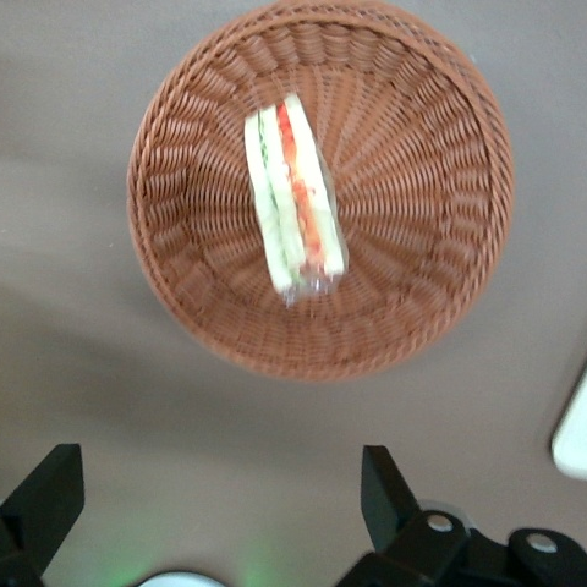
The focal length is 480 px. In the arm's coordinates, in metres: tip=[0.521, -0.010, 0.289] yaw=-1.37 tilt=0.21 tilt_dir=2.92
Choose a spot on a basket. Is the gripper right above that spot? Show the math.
Basket: pixel (406, 119)
Where the gripper would land: (272, 246)
Offset right in the image ~ 0.106 m
Offset up in the image ~ 0.108 m
Image right, in the arm's axes = (cos(yaw), sin(yaw)) = (cos(-1.37), sin(-1.37)) = (0.199, -0.980)
Image up, in the arm's axes = (-sin(yaw), cos(yaw)) = (0.980, 0.199)
Move = offset right * image right + offset up * image up = 0.106 * (0.199, -0.980) + 0.108 * (0.980, 0.199) = (0.127, -0.082) m
Target = tip + move = (0.521, -0.010) + (0.127, -0.082) = (0.648, -0.092) m
Distance to move = sqrt(0.127**2 + (-0.082)**2) = 0.151 m
Lined up (within 0.02 m)? 0.151 >= 0.02, so no
